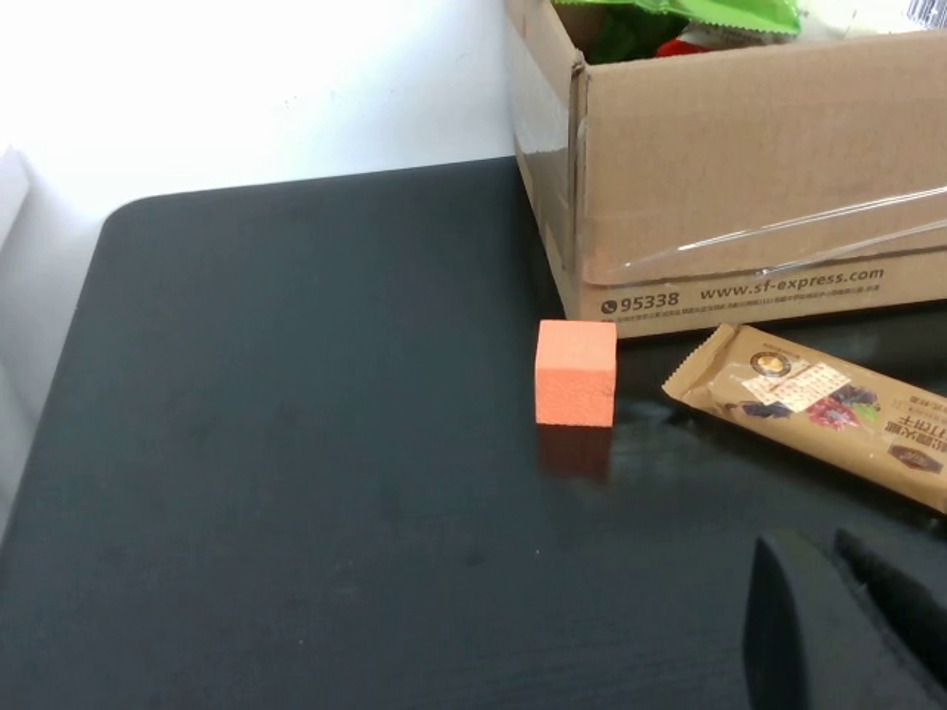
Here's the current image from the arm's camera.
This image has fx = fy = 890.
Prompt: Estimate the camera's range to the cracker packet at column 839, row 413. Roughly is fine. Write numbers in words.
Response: thirty-nine centimetres

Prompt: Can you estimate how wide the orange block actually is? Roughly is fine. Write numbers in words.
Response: three centimetres

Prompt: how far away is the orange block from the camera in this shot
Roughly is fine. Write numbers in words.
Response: thirty-nine centimetres

